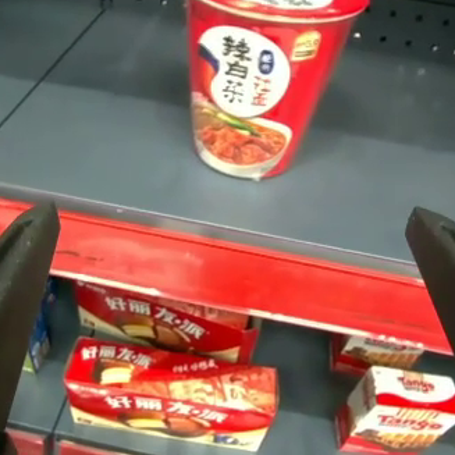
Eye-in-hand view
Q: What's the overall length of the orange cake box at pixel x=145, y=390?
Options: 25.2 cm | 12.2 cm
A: 25.2 cm
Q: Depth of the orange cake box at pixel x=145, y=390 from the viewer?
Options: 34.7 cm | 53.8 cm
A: 53.8 cm
